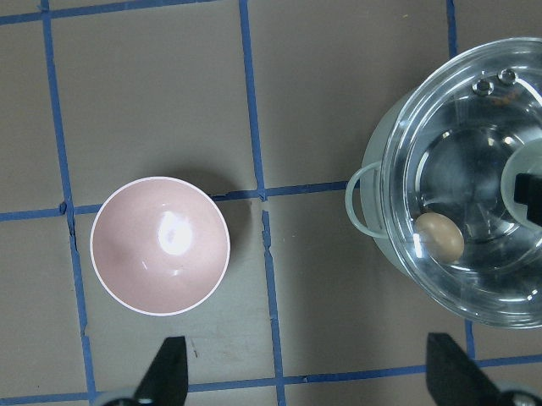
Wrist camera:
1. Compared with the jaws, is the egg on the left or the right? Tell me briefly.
Easy: right.
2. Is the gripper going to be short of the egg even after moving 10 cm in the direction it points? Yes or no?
yes
